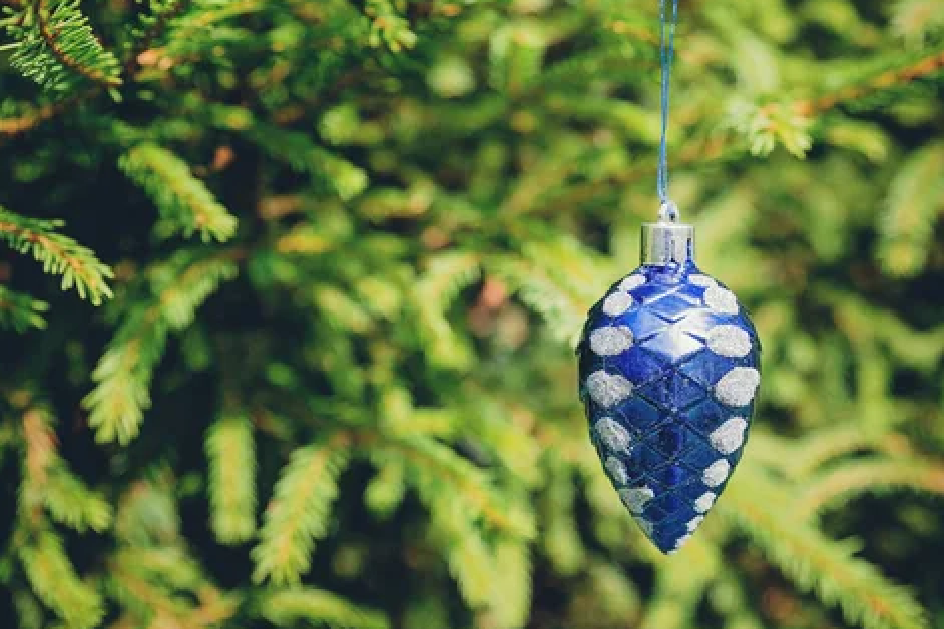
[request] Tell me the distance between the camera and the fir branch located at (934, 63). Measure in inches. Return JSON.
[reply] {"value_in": 11}
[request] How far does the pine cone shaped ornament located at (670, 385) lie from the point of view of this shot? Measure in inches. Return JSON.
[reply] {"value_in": 9}
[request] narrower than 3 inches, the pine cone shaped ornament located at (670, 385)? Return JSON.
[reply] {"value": true}
